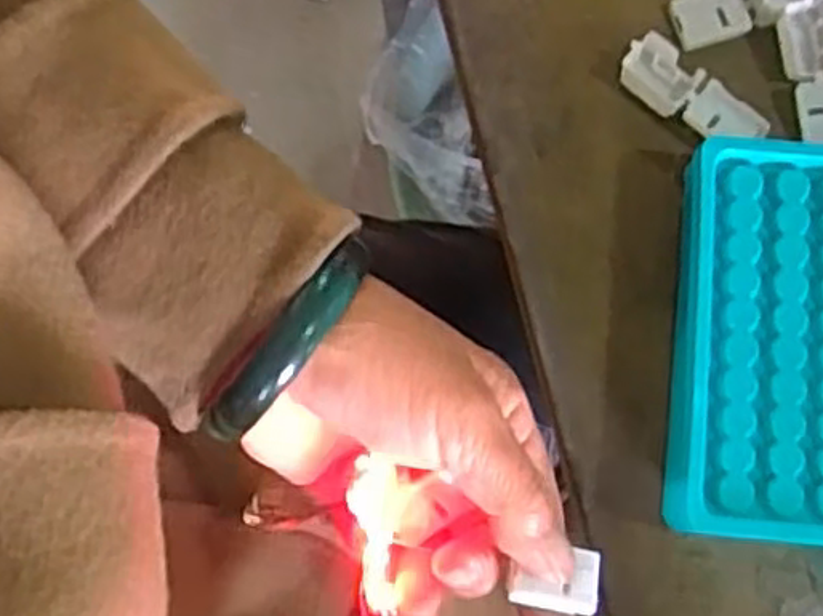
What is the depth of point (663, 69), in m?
0.345
